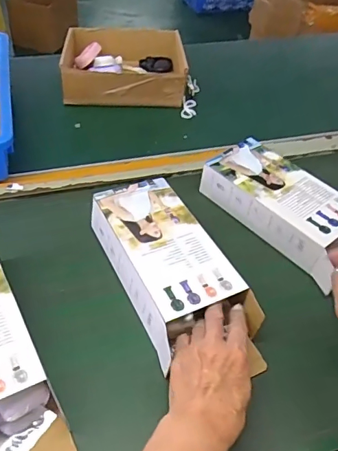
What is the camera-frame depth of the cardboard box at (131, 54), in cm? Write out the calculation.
Edges: (59, 65), (188, 68)
Real size parallel to the image plane ≈ 23.7 cm
Size in the image = √((188 - 59)² + (68 - 65)²) = 129 px
Focal length ≈ 440 px
Distance from the camera = focal length × real size / size in the image = 440 × 23.7 / 129 = 80.8 cm
